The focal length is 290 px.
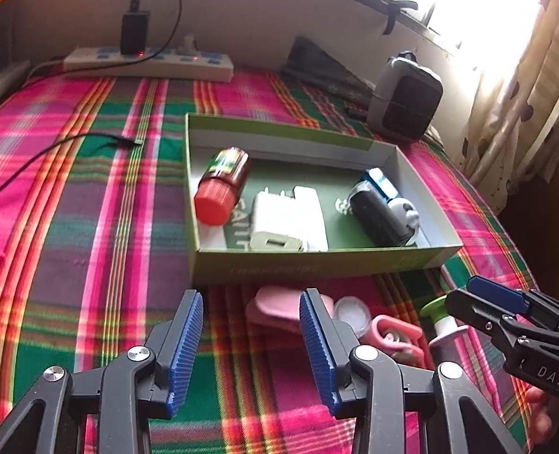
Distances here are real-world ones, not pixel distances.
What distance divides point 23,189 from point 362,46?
0.60m

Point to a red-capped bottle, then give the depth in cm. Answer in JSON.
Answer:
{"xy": [223, 183], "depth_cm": 19.0}

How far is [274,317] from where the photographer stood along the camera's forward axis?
15.1 cm

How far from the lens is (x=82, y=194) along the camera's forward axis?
18.0 centimetres

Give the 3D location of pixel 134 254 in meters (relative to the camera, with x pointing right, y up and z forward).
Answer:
(-0.090, -0.018, 0.166)

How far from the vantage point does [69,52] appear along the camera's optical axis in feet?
1.13

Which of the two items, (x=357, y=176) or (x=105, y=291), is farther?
(x=357, y=176)

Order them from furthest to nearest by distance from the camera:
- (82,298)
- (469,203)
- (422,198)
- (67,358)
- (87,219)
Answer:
(469,203), (422,198), (87,219), (82,298), (67,358)

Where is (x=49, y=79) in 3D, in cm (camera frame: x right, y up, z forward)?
(-31.8, 20.9, 27.7)

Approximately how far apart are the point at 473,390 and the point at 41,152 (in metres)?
0.29

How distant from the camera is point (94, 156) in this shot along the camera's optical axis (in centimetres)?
20.8

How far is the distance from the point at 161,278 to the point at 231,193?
72mm

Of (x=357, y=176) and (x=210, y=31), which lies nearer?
(x=357, y=176)

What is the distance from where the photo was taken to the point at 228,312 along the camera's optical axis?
0.536 feet

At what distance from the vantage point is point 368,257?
0.19m

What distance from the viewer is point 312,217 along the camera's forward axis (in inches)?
8.90

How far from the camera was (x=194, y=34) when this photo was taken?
377 millimetres

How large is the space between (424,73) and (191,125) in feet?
1.18
